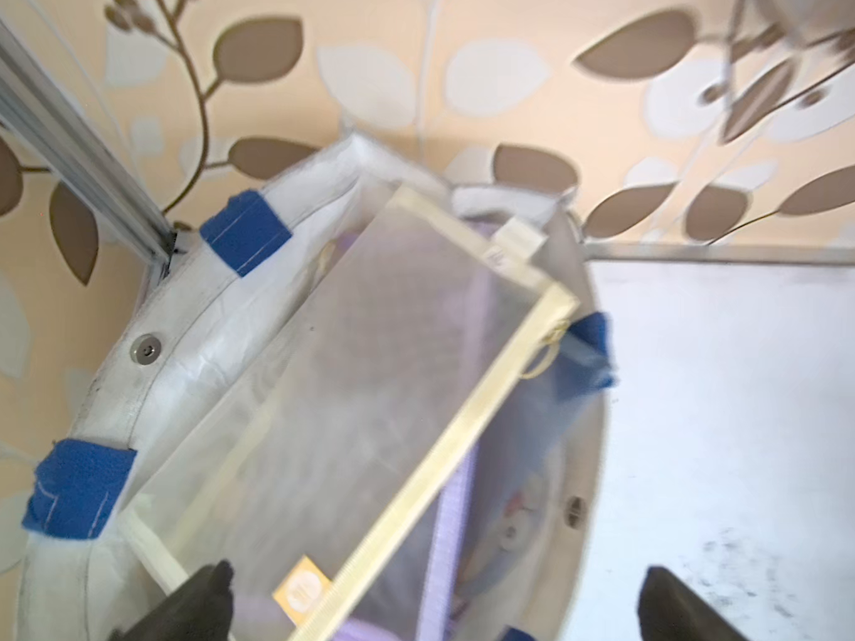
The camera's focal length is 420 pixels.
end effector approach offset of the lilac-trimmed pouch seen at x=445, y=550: 2.8 in
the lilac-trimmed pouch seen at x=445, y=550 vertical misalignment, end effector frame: down by 3.0 in
